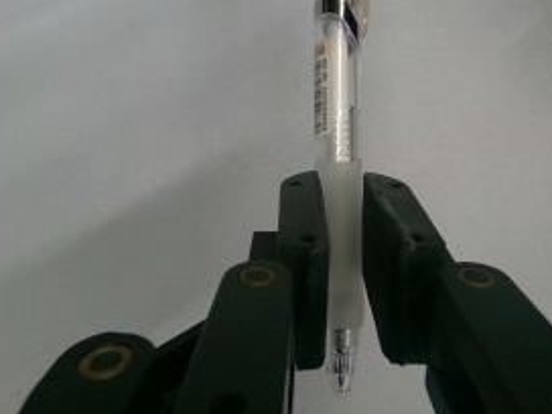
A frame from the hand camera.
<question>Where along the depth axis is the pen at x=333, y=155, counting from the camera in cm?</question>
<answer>9.7 cm.</answer>
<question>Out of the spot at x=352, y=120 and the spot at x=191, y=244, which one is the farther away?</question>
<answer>The spot at x=191, y=244.</answer>
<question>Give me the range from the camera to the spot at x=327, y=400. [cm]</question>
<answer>14.6 cm.</answer>
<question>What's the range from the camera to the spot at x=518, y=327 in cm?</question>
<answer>5.9 cm.</answer>
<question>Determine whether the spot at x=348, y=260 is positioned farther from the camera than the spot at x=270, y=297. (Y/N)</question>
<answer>Y.</answer>
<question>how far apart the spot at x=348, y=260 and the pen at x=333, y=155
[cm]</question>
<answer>2.4 cm.</answer>
